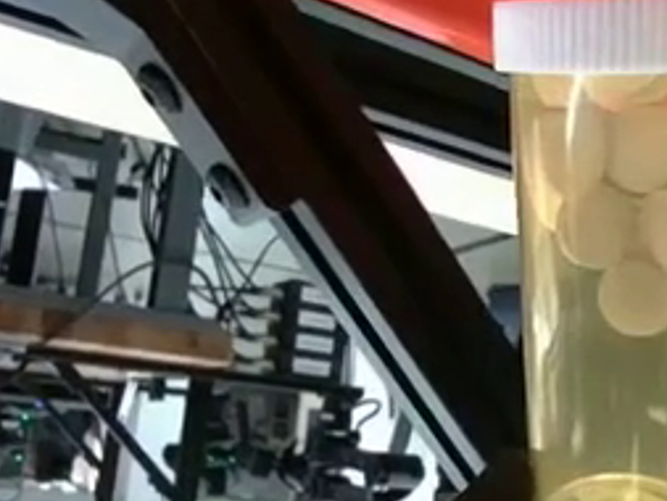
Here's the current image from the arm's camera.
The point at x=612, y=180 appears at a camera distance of 9.2cm.
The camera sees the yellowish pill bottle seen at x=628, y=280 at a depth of 9.5cm.
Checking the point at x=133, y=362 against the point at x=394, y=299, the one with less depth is the point at x=394, y=299.
